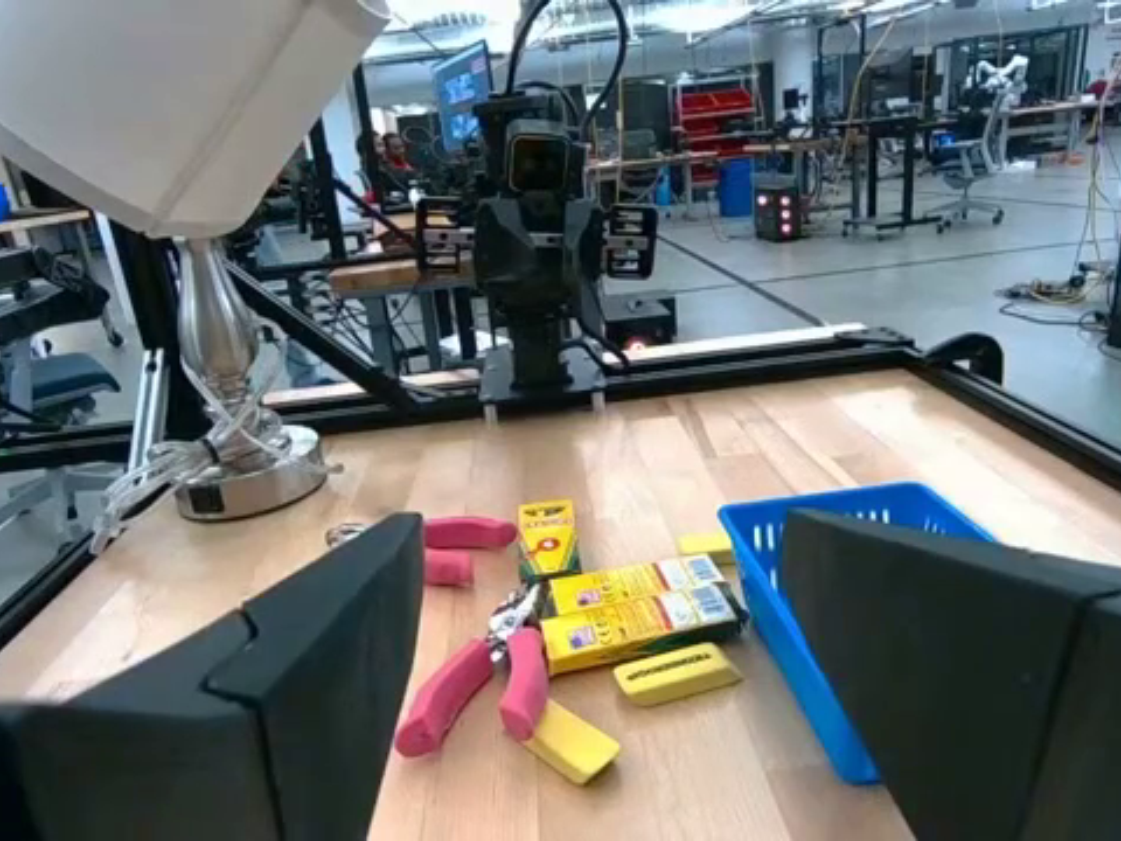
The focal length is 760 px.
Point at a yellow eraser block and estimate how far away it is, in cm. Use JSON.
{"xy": [573, 746], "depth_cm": 32.5}
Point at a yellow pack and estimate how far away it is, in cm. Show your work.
Location: (582, 592)
Edges: (549, 598), (714, 565)
Size in the image = √((714 − 549)² + (598 − 565)²) = 168 px
True size ≈ 10.0 cm
Distance from the camera = focal length × true size ÷ size in the image = 760 × 10.0 ÷ 168 = 45.2 cm
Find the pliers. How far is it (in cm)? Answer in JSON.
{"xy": [510, 641], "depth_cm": 38.6}
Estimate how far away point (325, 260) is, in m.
2.158
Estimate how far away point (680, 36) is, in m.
5.257
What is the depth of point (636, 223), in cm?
59.8
